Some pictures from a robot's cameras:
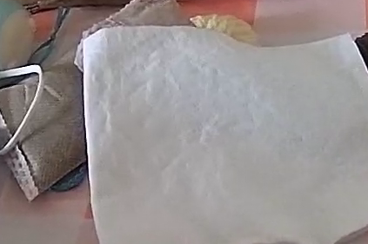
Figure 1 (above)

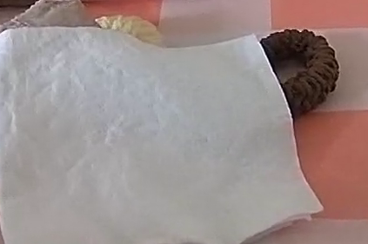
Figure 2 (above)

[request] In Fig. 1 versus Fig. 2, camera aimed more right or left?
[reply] left
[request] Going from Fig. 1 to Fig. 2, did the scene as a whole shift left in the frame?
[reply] yes
